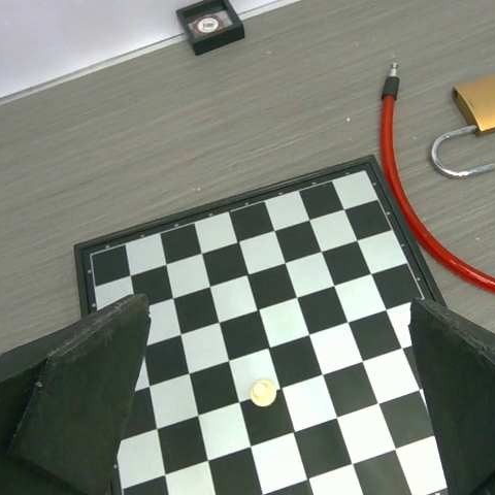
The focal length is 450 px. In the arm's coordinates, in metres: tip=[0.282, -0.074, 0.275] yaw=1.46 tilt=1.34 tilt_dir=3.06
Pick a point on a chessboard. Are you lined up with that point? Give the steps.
Chessboard: at (281, 275)
Going straight down, the gripper lands at: (305, 402)
Error right in the image ≈ -0.020 m
Error up in the image ≈ 0.111 m
Image right, in the arm's axes = (cos(yaw), sin(yaw)) = (cos(1.46), sin(1.46)) = (0.111, 0.994)
Image up, in the arm's axes = (-sin(yaw), cos(yaw)) = (-0.994, 0.111)
Move = error right × image right + error up × image up = -0.020 × (0.111, 0.994) + 0.111 × (-0.994, 0.111) = (-0.113, -0.008) m
Goal = tip + move = (0.282, -0.074) + (-0.113, -0.008) = (0.169, -0.082) m
Length of the move = √((-0.113)² + (-0.008)²) = 0.113 m
Lined up (within 0.02 m)? 0.113 ≥ 0.02, so no
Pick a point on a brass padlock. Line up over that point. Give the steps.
Brass padlock: at (487, 105)
Going straight down, the gripper lands at: (305, 402)
Error right in the image ≈ 0.203 m
Error up in the image ≈ 0.304 m
Image right, in the arm's axes = (cos(yaw), sin(yaw)) = (cos(1.46), sin(1.46)) = (0.111, 0.994)
Image up, in the arm's axes = (-sin(yaw), cos(yaw)) = (-0.994, 0.111)
Move = error right × image right + error up × image up = 0.203 × (0.111, 0.994) + 0.304 × (-0.994, 0.111) = (-0.280, 0.236) m
Goal = tip + move = (0.282, -0.074) + (-0.280, 0.236) = (0.002, 0.162) m
Length of the move = √((-0.280)² + 0.236²) = 0.366 m
Lined up before the move (within 0.02 m)? 0.366 ≥ 0.02, so no
